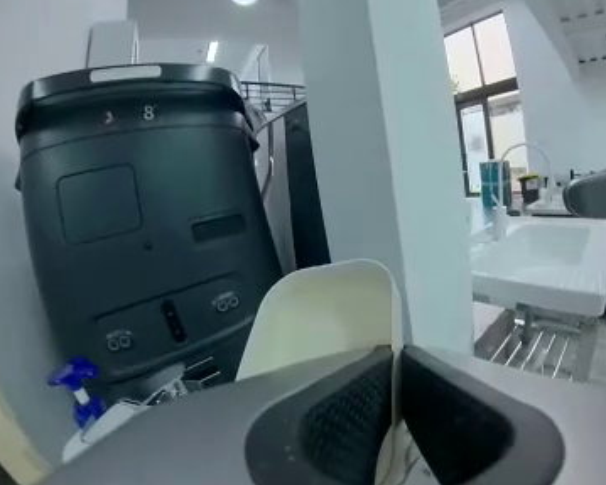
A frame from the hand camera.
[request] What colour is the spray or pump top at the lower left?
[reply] It is bright blue.
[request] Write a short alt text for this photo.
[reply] Wrist-camera view of a gripper holding a cream-coloured object near a sink and a large dark container.
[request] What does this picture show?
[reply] A gripper's dark jaws hold a pale, curved object in a bright room, with a large dark bin-like container on the left, a pillar in the middle and a white sink on the right.
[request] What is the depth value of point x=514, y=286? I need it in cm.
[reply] Roughly 40.7 centimeters
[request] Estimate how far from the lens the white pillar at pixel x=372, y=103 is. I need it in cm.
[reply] Roughly 33.9 centimeters
